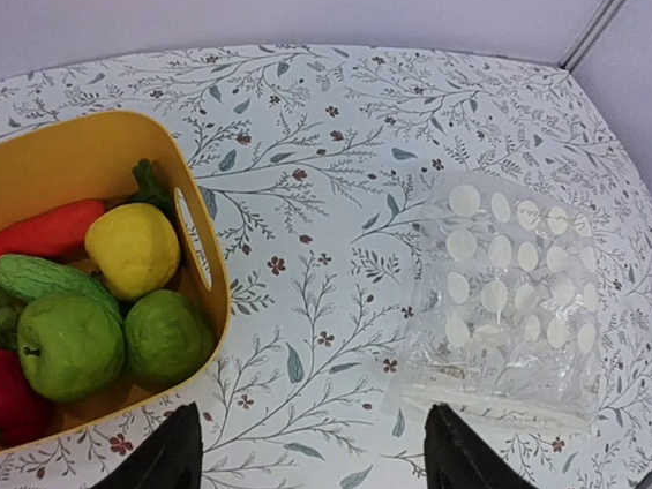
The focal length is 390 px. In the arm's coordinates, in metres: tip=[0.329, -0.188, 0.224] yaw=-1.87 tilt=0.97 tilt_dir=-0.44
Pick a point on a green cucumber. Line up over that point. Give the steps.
Green cucumber: pixel (28, 278)
Going straight down, the gripper lands at: (257, 425)
Offset right in the image ~ -0.194 m
Offset up in the image ~ 0.087 m
Image right, in the arm's axes = (cos(yaw), sin(yaw)) = (cos(-1.87), sin(-1.87)) = (-0.295, -0.956)
Image up, in the arm's axes = (-sin(yaw), cos(yaw)) = (0.956, -0.295)
Move = offset right * image right + offset up * image up = -0.194 * (-0.295, -0.956) + 0.087 * (0.956, -0.295) = (0.140, 0.160) m
New position = tip + move = (0.329, -0.188) + (0.140, 0.160) = (0.469, -0.028) m
Length of the move = sqrt(0.140**2 + 0.160**2) = 0.213 m
Lined up already (within 0.02 m)? 0.213 >= 0.02, so no
